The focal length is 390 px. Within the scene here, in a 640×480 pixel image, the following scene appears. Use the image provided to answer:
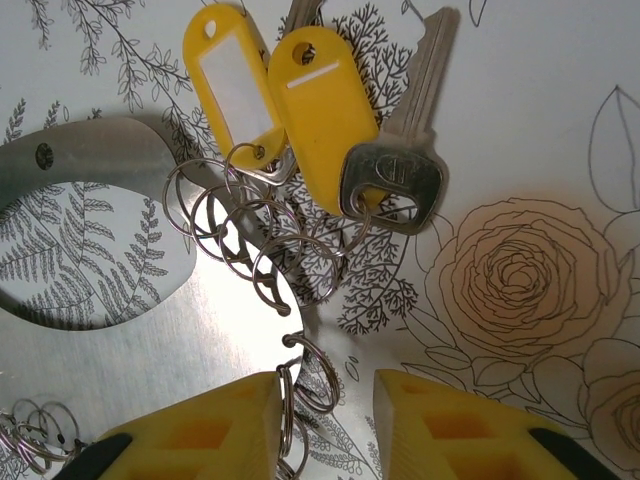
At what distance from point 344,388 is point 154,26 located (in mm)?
122

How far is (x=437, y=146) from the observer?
9.4 centimetres

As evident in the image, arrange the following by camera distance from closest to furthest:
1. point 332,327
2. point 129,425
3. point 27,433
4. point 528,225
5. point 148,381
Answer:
point 129,425 → point 528,225 → point 332,327 → point 148,381 → point 27,433

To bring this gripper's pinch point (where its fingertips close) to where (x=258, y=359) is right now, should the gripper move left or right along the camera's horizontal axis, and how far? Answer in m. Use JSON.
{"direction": "left", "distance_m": 0.021}

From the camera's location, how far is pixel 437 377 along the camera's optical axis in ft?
0.329

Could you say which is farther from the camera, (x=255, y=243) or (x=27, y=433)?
(x=27, y=433)

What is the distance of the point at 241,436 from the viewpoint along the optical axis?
0.063 m

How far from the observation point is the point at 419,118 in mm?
94

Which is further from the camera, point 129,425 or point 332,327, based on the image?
point 332,327

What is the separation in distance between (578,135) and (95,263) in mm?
150

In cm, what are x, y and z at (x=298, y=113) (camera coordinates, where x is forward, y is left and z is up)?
(10.0, 0.6, 3.2)

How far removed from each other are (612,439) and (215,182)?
120mm

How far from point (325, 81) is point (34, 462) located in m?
0.192

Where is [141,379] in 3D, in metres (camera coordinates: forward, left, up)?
(0.135, 0.063, -0.049)

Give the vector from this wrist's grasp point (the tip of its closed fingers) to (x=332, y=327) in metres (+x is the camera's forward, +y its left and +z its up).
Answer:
(0.016, -0.001, 0.011)

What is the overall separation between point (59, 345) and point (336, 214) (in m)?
0.122

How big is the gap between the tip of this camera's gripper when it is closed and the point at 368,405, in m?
0.022

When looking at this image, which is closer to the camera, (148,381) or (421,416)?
(421,416)

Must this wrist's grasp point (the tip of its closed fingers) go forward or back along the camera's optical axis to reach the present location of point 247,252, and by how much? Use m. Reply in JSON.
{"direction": "forward", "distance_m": 0.020}

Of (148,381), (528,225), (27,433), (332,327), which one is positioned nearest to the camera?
(528,225)

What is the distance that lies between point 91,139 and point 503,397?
14.3cm

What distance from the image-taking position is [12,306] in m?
0.158

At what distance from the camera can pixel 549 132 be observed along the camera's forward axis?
85 millimetres

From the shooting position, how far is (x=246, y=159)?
4.29 inches

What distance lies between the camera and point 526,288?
91mm

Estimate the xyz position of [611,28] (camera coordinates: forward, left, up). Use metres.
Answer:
(0.079, -0.059, 0.043)

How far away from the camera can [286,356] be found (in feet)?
0.376
